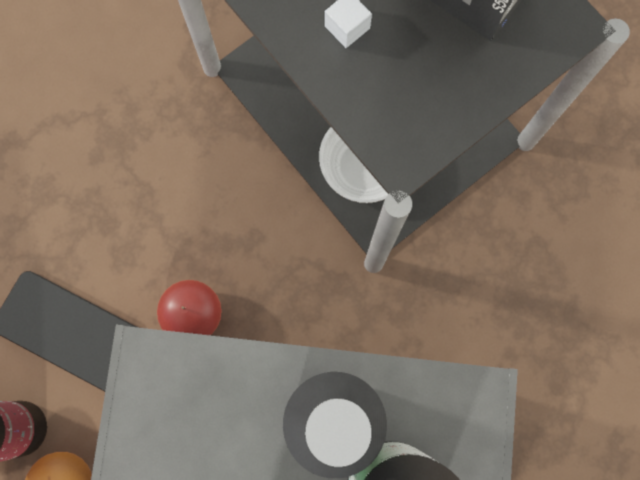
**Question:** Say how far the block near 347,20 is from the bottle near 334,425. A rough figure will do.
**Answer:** 0.36 m.

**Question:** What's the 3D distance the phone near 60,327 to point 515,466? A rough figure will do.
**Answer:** 0.52 m.

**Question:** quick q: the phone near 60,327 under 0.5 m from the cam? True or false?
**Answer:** False.

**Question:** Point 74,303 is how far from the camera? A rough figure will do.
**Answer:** 0.87 m.

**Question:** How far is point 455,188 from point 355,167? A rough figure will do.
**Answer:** 0.12 m.

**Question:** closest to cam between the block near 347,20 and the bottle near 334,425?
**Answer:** The bottle.

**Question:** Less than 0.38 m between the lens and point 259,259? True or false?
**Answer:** False.

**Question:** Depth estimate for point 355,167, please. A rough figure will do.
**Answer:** 0.90 m.

